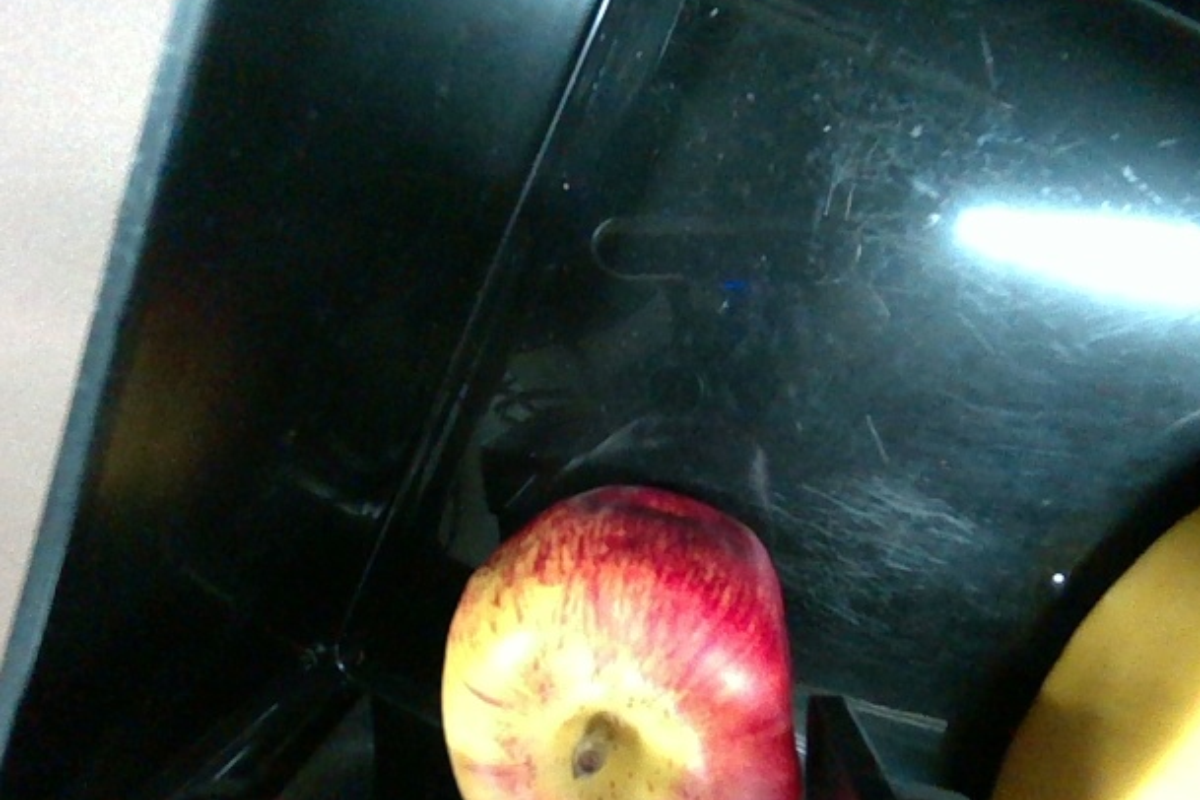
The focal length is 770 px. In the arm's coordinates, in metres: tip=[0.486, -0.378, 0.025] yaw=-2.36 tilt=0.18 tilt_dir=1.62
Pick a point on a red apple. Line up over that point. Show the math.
Red apple: at (621, 720)
Spot straight below the gripper: (588, 740)
Gap right in the picture ≈ 0.013 m
Gap up in the picture ≈ 0.026 m
Picture right, in the arm's axes = (cos(yaw), sin(yaw)) = (cos(-2.36), sin(-2.36)) = (-0.710, -0.704)
Picture up, in the arm's axes = (-sin(yaw), cos(yaw)) = (0.704, -0.710)
Move = gap right × picture right + gap up × picture up = 0.013 × (-0.710, -0.704) + 0.026 × (0.704, -0.710) = (0.009, -0.028) m
Target = tip + move = (0.486, -0.378) + (0.009, -0.028) = (0.495, -0.406) m
Distance to move = √(0.009² + (-0.028)²) = 0.029 m
Lined up to begin with (within 0.02 m)? 0.029 ≥ 0.02, so no
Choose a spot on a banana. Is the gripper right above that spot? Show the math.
Banana: at (1153, 741)
Spot straight below the gripper: (588, 740)
Gap right in the picture ≈ 0.110 m
Gap up in the picture ≈ 0.010 m
Picture right, in the arm's axes = (cos(yaw), sin(yaw)) = (cos(-2.36), sin(-2.36)) = (-0.710, -0.704)
Picture up, in the arm's axes = (-sin(yaw), cos(yaw)) = (0.704, -0.710)
Move = gap right × picture right + gap up × picture up = 0.110 × (-0.710, -0.704) + 0.010 × (0.704, -0.710) = (-0.071, -0.085) m
Target = tip + move = (0.486, -0.378) + (-0.071, -0.085) = (0.415, -0.463) m
Distance to move = √((-0.071)² + (-0.085)²) = 0.111 m
Lined up (within 0.02 m)? 0.111 ≥ 0.02, so no
